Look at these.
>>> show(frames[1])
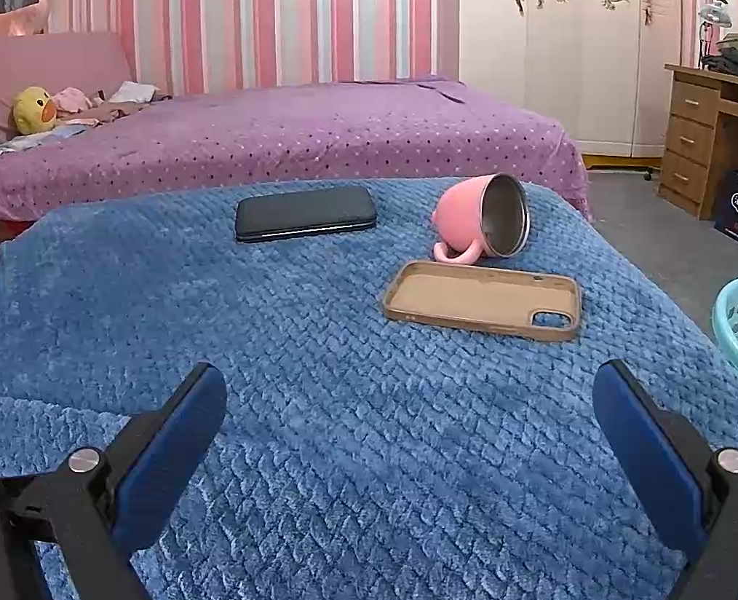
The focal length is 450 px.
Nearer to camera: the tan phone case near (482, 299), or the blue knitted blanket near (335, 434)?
the blue knitted blanket
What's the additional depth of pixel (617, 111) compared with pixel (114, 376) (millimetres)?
2022 mm
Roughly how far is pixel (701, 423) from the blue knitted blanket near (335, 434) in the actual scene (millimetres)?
215 mm
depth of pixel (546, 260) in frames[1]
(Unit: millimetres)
376 mm
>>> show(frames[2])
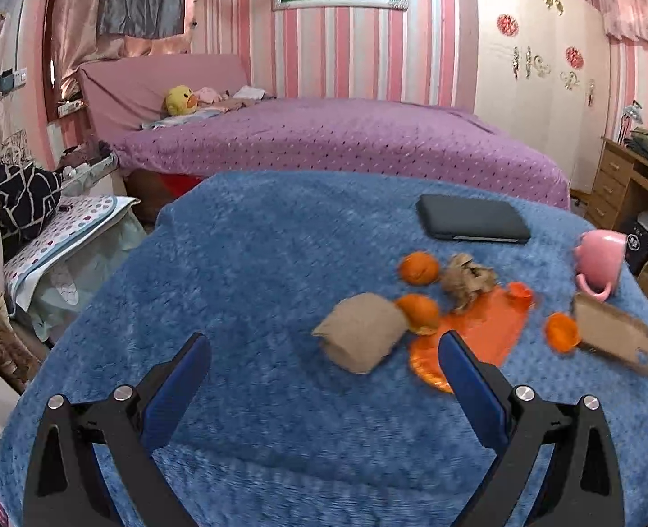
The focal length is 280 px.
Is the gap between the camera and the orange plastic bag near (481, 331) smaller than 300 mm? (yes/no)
yes
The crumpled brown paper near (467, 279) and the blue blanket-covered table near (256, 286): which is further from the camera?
the blue blanket-covered table
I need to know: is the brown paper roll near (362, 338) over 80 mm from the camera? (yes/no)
yes
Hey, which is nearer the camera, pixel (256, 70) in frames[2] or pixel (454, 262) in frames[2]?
pixel (454, 262) in frames[2]
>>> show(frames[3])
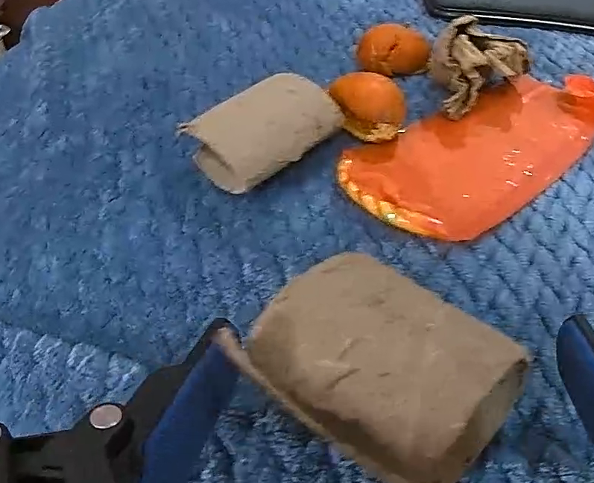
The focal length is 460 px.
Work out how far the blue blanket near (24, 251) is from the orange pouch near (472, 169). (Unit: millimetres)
188 mm
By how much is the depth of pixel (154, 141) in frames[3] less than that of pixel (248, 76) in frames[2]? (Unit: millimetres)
2218 mm
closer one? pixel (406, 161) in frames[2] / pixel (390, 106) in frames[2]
pixel (406, 161) in frames[2]
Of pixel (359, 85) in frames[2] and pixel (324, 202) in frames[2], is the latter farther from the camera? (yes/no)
no
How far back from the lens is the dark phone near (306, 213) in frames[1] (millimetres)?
475 mm
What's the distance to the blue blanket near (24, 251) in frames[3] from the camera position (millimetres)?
167 mm
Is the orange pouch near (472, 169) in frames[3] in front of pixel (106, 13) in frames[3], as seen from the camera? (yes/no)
yes
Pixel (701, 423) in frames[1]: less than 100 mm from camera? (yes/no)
no
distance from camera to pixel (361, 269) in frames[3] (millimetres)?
112 mm
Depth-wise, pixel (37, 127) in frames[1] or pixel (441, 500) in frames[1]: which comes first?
pixel (441, 500) in frames[1]
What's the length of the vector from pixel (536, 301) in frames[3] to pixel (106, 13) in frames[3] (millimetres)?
355 mm
